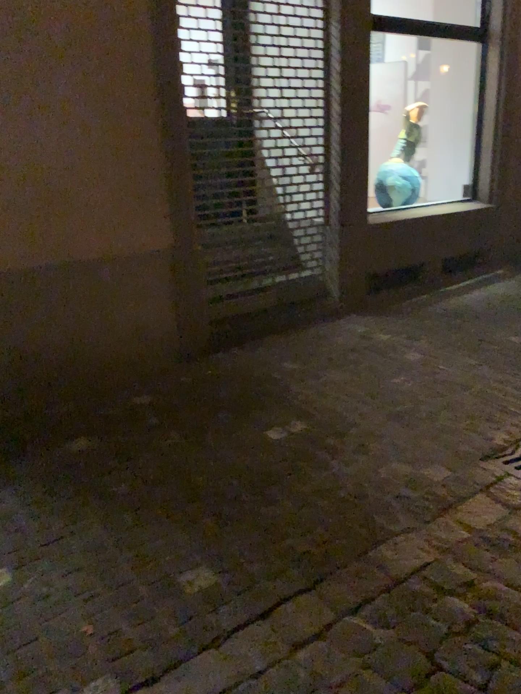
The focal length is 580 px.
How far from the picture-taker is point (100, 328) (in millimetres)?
3314

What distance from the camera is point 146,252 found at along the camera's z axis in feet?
11.1

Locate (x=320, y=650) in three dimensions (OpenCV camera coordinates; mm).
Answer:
(176, 899, 1663)

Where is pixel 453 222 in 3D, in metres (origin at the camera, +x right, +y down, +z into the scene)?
(1.67, -1.01, 4.96)

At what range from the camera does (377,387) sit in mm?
3150

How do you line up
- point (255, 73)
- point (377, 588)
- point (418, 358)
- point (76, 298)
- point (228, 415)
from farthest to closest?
point (255, 73)
point (418, 358)
point (76, 298)
point (228, 415)
point (377, 588)

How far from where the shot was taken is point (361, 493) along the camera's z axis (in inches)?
91.0

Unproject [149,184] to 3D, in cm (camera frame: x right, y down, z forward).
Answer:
(-63, -88, 329)

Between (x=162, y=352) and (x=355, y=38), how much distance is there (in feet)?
8.08

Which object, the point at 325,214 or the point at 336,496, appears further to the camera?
the point at 325,214

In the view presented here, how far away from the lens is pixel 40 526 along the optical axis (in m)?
2.24

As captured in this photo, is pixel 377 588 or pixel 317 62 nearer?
pixel 377 588

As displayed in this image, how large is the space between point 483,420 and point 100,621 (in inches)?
76.0

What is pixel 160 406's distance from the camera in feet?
10.2

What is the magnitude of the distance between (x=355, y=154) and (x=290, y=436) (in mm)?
2265

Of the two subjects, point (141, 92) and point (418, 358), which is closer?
point (141, 92)

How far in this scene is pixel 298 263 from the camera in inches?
168

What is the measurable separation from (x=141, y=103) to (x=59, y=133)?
49 centimetres

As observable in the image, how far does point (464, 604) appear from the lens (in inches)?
69.4

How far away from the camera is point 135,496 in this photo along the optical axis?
2.38 metres

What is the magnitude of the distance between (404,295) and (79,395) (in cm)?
265

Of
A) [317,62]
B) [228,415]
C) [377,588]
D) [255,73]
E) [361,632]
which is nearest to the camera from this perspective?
[361,632]

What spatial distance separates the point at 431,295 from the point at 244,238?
166 cm
